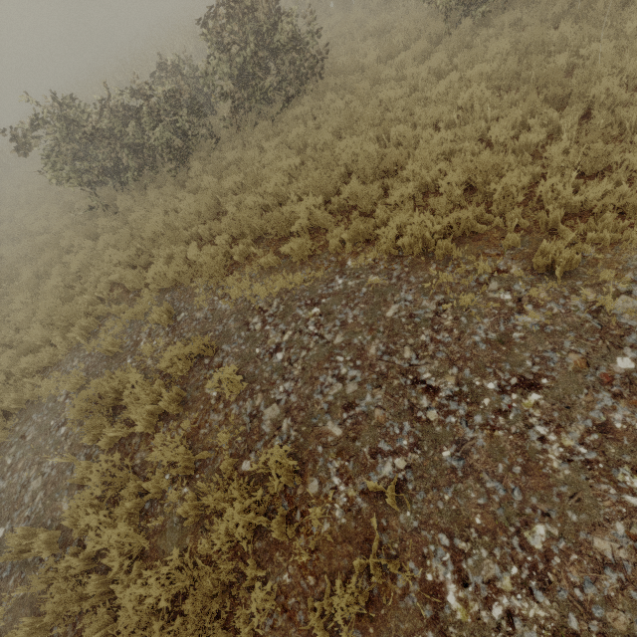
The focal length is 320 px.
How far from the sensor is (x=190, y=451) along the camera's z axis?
15.9 ft

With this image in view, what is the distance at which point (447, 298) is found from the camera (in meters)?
5.01

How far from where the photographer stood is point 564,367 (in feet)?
12.7

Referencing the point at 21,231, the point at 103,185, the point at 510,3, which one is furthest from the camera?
the point at 21,231

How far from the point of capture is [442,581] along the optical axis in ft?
10.6

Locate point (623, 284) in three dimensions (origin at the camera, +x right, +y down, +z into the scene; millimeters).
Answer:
(3992, -449, 4168)

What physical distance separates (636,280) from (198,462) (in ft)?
21.9

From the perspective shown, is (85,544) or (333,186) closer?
(85,544)

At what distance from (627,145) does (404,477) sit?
6.05 m

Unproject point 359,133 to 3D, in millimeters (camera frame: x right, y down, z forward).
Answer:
(1090, -4873, 8406)

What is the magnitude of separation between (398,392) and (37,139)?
1324 centimetres

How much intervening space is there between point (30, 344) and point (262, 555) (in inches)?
337

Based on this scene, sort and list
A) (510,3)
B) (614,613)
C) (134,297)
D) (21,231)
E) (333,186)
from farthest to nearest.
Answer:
1. (21,231)
2. (510,3)
3. (134,297)
4. (333,186)
5. (614,613)

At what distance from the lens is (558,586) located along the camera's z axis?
292 cm

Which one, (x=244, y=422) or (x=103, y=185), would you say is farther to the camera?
(x=103, y=185)

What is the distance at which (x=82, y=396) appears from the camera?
592 centimetres

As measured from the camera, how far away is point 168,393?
5.61 m

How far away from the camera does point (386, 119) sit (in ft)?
25.8

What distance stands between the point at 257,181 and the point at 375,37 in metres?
8.26

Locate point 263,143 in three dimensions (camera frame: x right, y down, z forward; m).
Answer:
(-1.68, -5.32, 9.70)

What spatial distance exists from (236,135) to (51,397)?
9736 millimetres

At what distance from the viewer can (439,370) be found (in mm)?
4426

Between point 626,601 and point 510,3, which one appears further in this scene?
point 510,3
